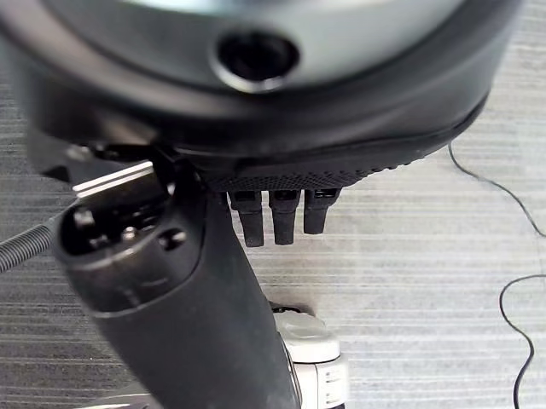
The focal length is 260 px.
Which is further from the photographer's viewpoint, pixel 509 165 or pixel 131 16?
pixel 509 165

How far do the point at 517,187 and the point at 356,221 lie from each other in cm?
42.0

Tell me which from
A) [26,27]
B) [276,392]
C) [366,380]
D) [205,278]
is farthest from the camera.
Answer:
[366,380]

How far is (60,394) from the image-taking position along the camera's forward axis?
58.2 cm

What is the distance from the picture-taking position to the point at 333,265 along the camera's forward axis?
61.4cm

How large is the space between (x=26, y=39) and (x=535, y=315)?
914 mm

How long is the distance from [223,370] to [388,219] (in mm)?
627

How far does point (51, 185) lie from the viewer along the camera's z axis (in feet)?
2.055

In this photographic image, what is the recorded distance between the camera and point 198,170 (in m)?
0.066

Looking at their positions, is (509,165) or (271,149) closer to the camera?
(271,149)

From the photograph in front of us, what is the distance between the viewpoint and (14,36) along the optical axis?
38mm

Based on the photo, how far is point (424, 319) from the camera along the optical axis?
0.601m

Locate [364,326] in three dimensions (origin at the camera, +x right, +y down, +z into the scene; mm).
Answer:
(215, 264, 598)

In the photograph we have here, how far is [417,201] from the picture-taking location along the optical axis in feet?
2.071

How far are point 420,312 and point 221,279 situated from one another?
0.679 meters

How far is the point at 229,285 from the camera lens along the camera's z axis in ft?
0.231

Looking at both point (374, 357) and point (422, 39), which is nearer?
point (422, 39)

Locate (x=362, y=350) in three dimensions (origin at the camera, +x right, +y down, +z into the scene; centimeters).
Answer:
(20.6, 31.6, 59.2)

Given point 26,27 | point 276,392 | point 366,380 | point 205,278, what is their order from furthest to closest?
1. point 366,380
2. point 276,392
3. point 205,278
4. point 26,27

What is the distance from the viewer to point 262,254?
61.6 cm

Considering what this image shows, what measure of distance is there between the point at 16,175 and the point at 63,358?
0.464 metres

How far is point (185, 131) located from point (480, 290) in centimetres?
78.4

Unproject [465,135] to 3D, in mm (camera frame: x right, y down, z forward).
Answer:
(490, -201, 651)
